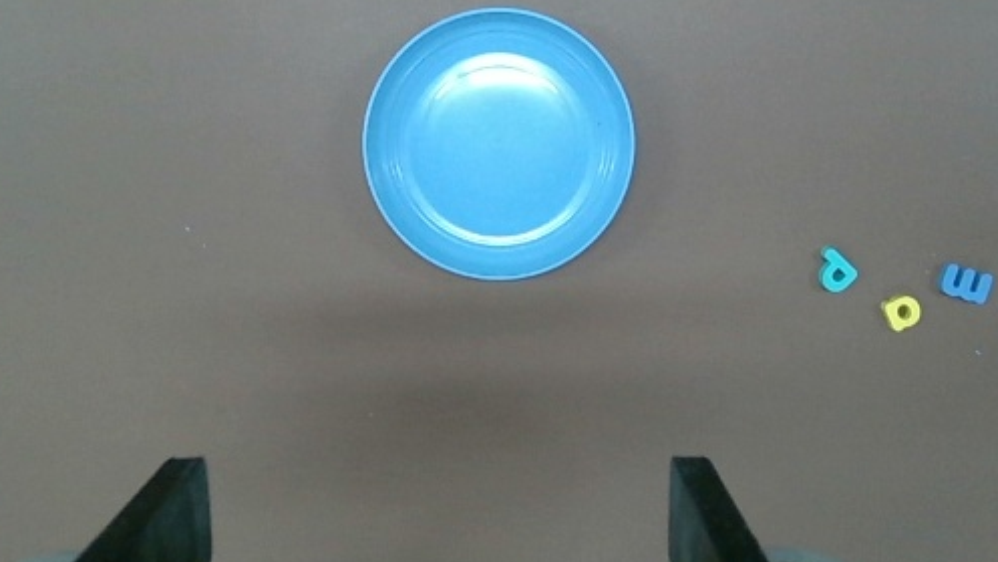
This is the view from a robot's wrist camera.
### How far must I push the gripper forward so the fingertips line up with the blue plate at (500, 146)? Use a full sentence.
The along-axis distance from the fingertips to the blue plate at (500, 146) works out to 42.5 cm.

### need to line the fingers up with the blue plate at (500, 146), which way, left or right? Use a full sentence.
The blue plate at (500, 146) lies to the gripper's right.

### Please report the up or down distance, in the wrist camera image, between the gripper's pointing line and the blue plate at (500, 146). Use a full sentence.
According to the wrist camera, the blue plate at (500, 146) sits relative to the claw's center line at 5.1 cm up.

